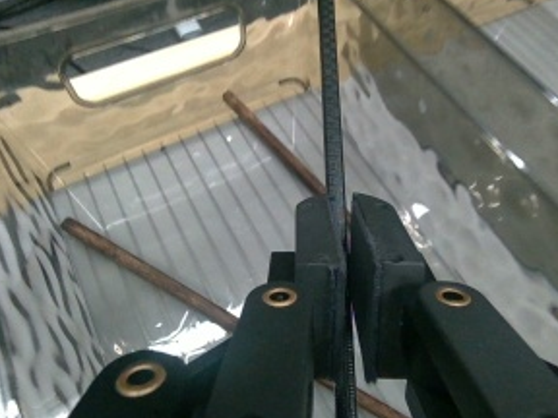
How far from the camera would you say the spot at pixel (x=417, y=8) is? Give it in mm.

185mm from the camera.

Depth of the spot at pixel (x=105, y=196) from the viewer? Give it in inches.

Somewhere near 8.4in.

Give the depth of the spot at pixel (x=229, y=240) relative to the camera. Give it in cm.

Maybe 20.1cm.

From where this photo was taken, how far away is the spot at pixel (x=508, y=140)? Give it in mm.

Approximately 168mm.

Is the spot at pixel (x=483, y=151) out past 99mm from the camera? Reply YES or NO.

YES

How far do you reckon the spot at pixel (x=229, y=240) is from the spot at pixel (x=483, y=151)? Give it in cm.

It comes to 11.7cm.

